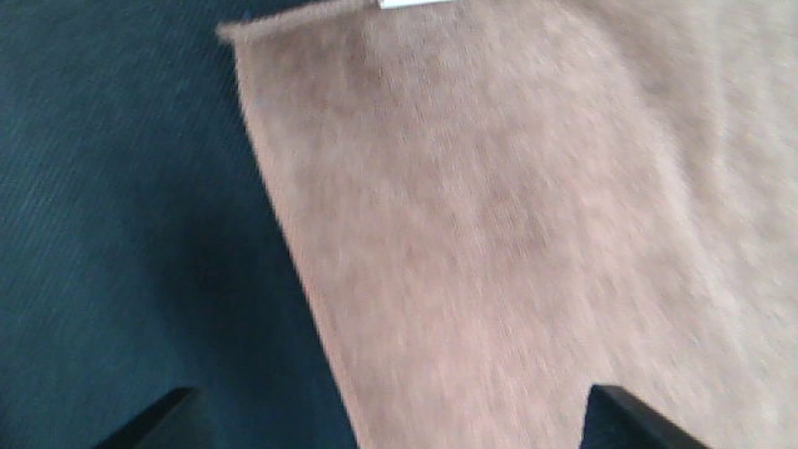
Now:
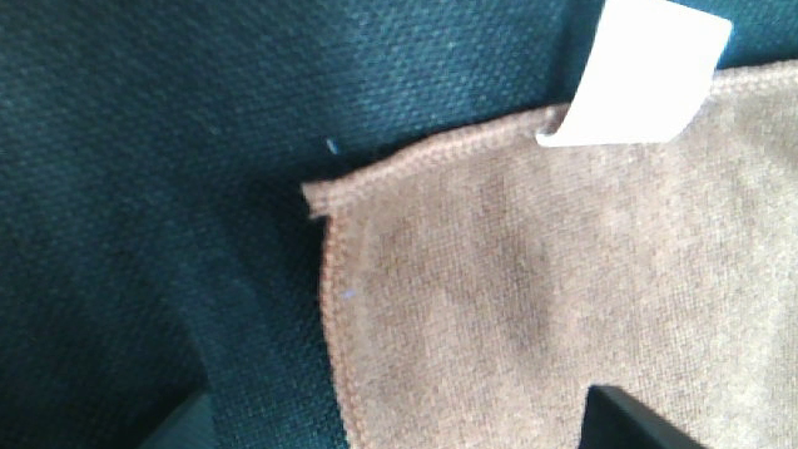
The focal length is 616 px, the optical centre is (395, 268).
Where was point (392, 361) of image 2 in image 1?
[300, 162]
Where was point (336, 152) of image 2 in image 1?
[245, 20]
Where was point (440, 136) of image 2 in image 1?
[311, 3]
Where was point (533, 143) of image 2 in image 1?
[376, 6]
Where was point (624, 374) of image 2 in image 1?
[480, 177]
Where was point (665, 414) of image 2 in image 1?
[522, 211]
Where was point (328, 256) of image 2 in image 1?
[246, 87]
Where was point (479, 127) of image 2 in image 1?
out of view
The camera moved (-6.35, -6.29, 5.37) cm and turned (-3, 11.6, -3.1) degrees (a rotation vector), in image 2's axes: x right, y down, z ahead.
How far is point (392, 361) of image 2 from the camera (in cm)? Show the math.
Same point in image 1: (300, 162)
Lens distortion: small
Without the rotation = (300, 162) rotated by (3, -11.6, 3.1) degrees = (172, 113)
Shift in y = 113 - 361 = -248 px
Pixels from centre = 113 - 268 = -155 px
Depth = (focal length × move down - pixels from centre × move ahead) / shift = (616 × (-6.29) - (-155) × 5.37) / (-248) = (-3874.64 - (-832.35)) / (-248) = -3042.29 / (-248) = 12.3 cm
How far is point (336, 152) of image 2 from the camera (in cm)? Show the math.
Same point in image 1: (245, 20)
Lens distortion: small
Without the rotation = (245, 20) rotated by (3, -11.6, 3.1) degrees = (115, -51)
Shift in x = 115 - 336 = -221 px
Pixels from centre = 115 - 395 = -280 px
Depth = (focal length × move right - pixels from centre × move ahead) / shift = (616 × (-6.35) - (-280) × 5.37) / (-221) = (-3911.6 - (-1503.6)) / (-221) = -2408 / (-221) = 10.9 cm
